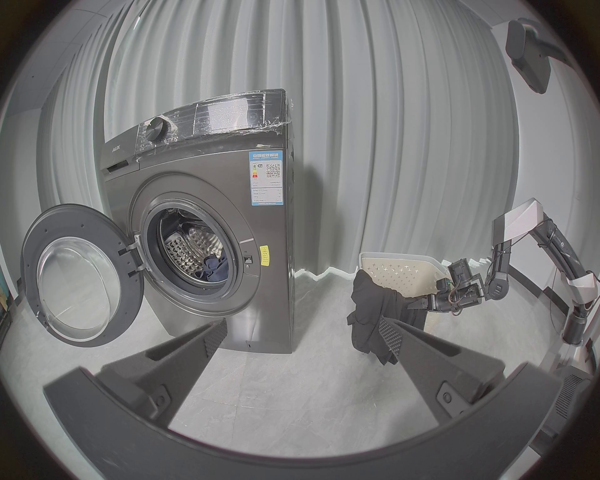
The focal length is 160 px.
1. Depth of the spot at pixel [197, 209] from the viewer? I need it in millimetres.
344 mm
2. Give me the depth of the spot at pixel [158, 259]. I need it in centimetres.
43.5 cm
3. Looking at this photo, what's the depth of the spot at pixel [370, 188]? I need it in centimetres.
93.1 cm
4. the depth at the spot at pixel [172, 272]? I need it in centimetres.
47.9 cm
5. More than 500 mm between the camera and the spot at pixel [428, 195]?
yes
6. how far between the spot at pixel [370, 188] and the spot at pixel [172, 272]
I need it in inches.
42.6 in
